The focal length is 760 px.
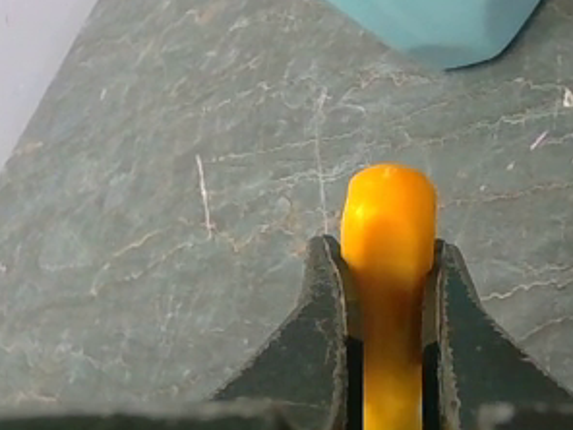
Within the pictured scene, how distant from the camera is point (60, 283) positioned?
1.649 feet

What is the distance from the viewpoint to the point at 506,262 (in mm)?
238

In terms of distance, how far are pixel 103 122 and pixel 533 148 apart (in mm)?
394

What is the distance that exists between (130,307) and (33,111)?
1.450 ft

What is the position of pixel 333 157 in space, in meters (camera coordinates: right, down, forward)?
(0.022, -0.025, 0.336)

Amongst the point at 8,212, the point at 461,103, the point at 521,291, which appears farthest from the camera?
the point at 8,212

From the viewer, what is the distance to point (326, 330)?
0.109 meters

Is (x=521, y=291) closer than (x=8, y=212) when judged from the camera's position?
Yes

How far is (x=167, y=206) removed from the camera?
438mm

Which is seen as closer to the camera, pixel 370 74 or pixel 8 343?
pixel 370 74

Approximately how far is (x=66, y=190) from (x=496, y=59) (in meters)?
0.375

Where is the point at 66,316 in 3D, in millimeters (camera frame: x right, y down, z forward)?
(-127, 59, 475)

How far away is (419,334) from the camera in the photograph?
5.22 inches

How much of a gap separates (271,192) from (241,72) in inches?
4.31

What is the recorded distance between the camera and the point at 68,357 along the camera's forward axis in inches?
17.67

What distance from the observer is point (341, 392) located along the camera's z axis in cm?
9.1

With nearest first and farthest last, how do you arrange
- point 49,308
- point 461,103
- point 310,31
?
point 461,103, point 310,31, point 49,308

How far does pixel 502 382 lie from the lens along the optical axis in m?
0.088

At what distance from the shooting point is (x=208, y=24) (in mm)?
512

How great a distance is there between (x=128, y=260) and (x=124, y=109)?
150 millimetres

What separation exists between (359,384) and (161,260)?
31.0 cm

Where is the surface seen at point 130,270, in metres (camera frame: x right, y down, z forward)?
(-0.084, 0.030, 0.439)

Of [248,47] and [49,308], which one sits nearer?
[248,47]
